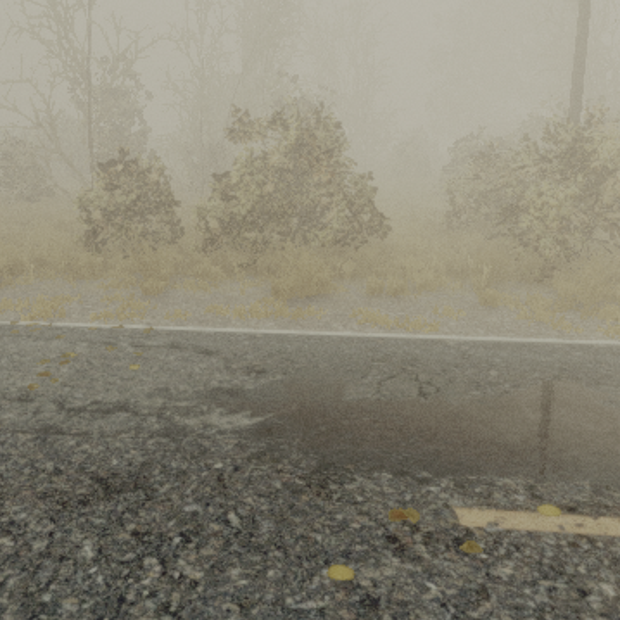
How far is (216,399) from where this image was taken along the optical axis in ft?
17.9

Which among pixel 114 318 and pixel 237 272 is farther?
pixel 237 272

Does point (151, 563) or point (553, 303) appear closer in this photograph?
point (151, 563)

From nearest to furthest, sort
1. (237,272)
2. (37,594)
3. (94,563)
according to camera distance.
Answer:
1. (37,594)
2. (94,563)
3. (237,272)

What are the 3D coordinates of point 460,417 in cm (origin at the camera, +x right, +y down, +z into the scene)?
(133, 93, 537)

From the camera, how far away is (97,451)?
454 cm

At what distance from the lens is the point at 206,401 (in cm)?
542

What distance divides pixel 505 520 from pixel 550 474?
0.76 m

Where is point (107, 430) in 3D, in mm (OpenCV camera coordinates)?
(-1776, 1029, 4841)

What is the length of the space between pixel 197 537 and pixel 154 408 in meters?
1.77

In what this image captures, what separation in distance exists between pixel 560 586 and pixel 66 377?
15.3 ft

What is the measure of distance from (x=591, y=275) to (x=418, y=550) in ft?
22.8

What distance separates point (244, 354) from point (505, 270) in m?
6.59

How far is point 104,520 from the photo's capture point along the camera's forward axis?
3815 millimetres

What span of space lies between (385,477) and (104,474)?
2.12m

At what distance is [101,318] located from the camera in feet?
26.4

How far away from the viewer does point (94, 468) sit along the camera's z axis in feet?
14.2

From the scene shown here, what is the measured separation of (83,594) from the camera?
10.7ft

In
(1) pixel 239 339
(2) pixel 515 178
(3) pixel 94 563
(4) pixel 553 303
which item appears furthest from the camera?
(2) pixel 515 178

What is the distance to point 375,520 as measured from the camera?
13.1 feet

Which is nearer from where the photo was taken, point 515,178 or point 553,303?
point 553,303

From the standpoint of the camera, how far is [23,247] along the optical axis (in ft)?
37.9

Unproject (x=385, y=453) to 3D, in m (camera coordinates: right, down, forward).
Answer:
(0.58, 1.12, 4.74)
